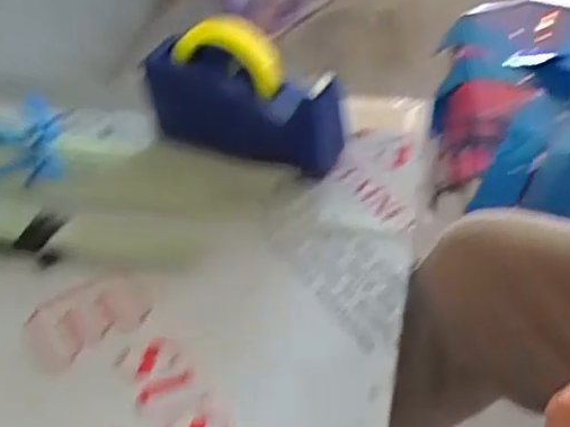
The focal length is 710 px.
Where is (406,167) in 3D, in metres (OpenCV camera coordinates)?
(0.124, -0.047, 0.718)

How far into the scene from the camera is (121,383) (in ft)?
1.862

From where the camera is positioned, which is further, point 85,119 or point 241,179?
point 85,119

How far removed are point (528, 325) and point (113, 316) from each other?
0.353 metres

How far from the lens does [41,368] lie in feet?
1.949

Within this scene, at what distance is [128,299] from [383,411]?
9.63 inches

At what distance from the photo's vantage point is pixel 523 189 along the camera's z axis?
28.53 inches

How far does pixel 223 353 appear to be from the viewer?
572mm

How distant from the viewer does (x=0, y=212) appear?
2.279ft

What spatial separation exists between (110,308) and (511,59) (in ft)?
1.760

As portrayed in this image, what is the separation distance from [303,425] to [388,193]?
25.2 cm

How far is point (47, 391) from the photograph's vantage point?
571mm

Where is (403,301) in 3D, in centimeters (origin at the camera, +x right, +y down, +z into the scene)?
(10.1, 7.5, 59.9)

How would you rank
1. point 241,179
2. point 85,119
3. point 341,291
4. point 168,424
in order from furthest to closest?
point 85,119 > point 241,179 > point 341,291 > point 168,424

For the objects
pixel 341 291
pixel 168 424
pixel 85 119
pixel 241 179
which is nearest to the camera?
pixel 168 424

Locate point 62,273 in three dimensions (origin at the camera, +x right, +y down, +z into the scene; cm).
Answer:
(-20.5, 5.5, 66.3)

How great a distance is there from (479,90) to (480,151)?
0.092 m

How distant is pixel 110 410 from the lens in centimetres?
55.1

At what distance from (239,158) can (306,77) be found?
4.203ft

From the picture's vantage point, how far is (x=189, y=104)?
0.711 meters

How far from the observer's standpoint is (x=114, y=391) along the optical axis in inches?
22.18

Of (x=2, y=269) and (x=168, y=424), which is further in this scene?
(x=2, y=269)

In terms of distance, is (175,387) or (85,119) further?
(85,119)
